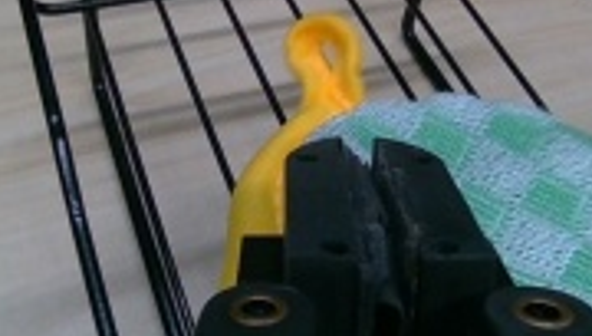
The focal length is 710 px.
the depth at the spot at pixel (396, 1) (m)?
0.26m

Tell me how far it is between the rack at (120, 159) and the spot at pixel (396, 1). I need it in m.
0.12m

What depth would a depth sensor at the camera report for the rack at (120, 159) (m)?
0.20m

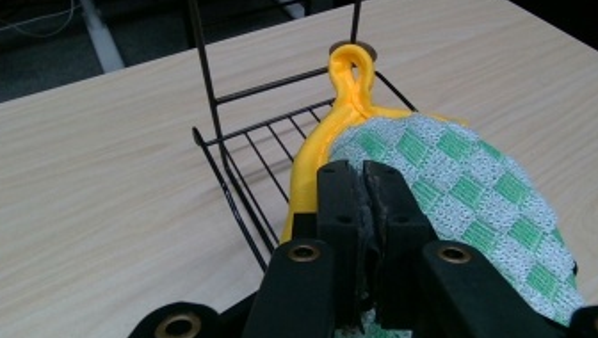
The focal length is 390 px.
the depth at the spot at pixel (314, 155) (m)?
0.15m

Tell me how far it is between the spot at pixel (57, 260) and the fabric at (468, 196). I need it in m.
0.25m

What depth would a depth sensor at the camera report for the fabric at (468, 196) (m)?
0.14m

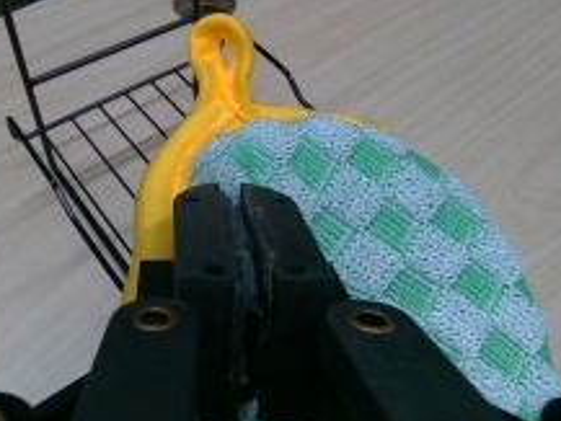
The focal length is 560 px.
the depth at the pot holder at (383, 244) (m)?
0.14m

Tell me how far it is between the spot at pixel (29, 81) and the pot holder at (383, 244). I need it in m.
0.21m

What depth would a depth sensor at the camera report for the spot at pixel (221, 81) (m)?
0.17m

